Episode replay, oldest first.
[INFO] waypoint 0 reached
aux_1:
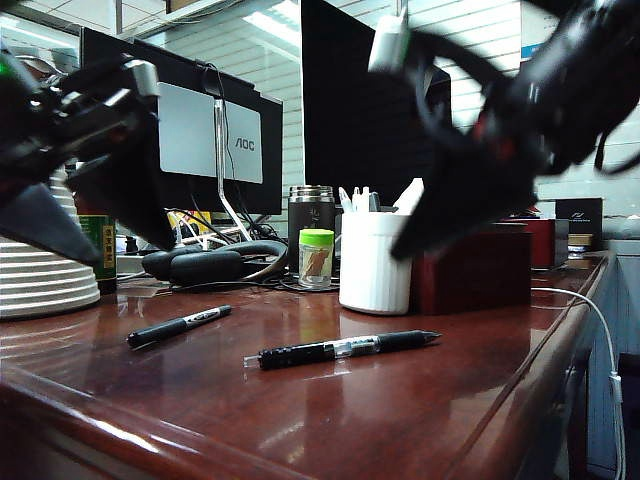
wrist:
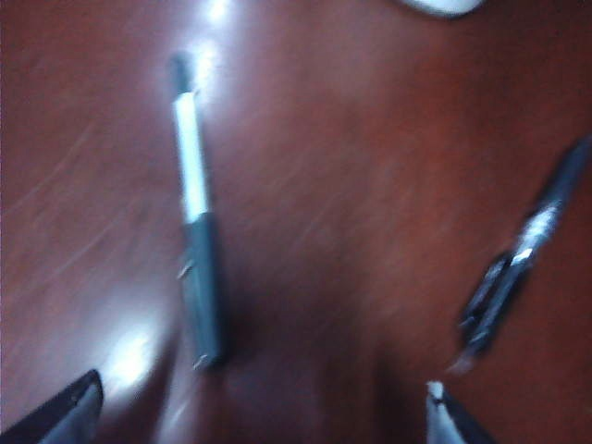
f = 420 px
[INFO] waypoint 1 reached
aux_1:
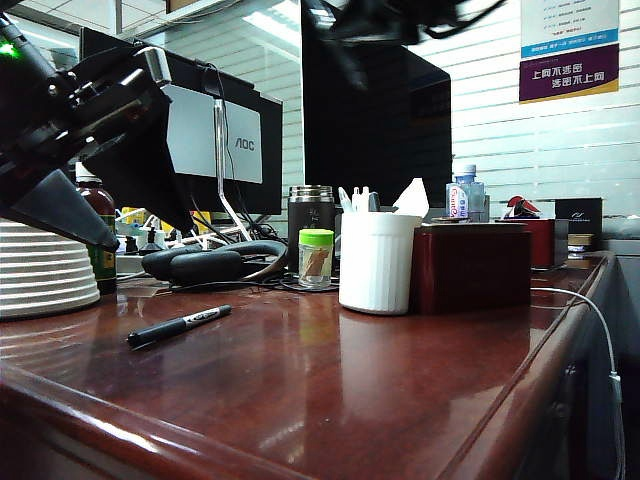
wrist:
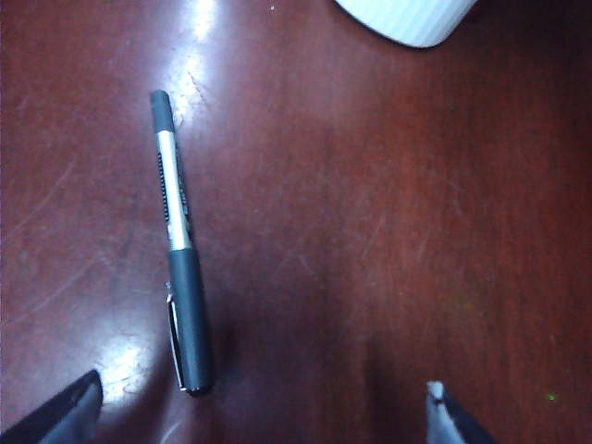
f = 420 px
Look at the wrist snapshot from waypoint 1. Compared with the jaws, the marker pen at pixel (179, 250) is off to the left.
